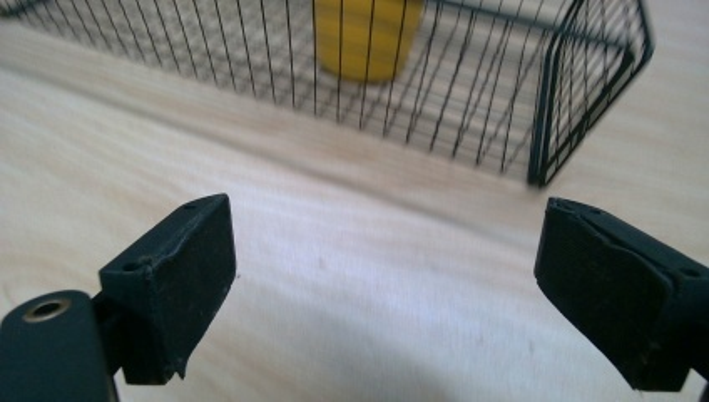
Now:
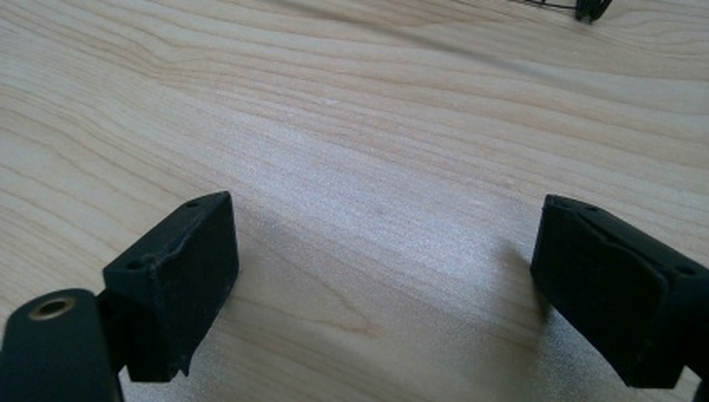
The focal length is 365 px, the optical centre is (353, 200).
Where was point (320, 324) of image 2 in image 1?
out of view
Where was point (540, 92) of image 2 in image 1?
[503, 254]
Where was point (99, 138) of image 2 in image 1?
hidden
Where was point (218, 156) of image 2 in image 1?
[240, 317]
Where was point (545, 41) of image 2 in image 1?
[506, 205]
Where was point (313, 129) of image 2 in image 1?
[320, 291]
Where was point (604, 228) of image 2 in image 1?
on the gripper
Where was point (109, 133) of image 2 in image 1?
hidden
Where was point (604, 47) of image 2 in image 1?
hidden
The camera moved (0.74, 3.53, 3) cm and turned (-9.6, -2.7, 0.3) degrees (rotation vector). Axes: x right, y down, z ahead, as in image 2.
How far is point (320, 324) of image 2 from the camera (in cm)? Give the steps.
Match in image 1: out of view, so can't triangulate
Estimated depth: about 9.5 cm
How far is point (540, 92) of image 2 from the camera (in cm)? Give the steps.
Match in image 1: (503, 254)
Lens distortion: small
Corrected for the turn = (503, 254) rotated by (9.6, 2.7, -0.3) degrees = (522, 192)
Disparity in y = 192 - 92 = 100 px
Pixels from centre = 192 - 200 = -8 px
Depth = (focal length * move down - pixels from centre * move ahead) / disparity = (365 * 3.53 - (-8) * 3) / 100 = (1288.45 - (-24)) / 100 = 1312.45 / 100 = 13.1 cm
